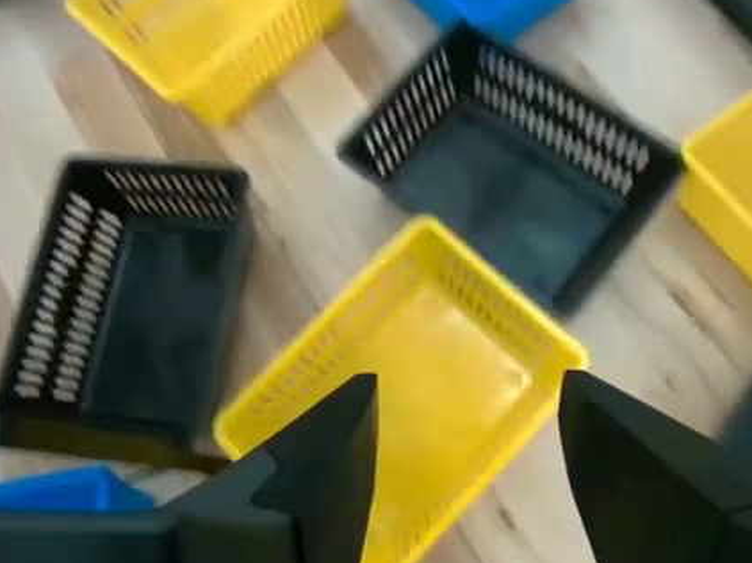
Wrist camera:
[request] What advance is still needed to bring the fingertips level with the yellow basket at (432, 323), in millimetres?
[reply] 219 mm
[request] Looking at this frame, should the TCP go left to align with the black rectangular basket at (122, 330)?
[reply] yes
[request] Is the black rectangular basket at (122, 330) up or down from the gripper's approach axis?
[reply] down
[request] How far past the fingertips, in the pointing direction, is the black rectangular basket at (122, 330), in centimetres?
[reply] 22.9 cm
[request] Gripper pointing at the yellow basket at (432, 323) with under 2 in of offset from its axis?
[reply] no
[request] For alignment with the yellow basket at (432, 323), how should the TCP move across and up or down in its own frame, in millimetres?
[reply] right 1 mm, down 78 mm
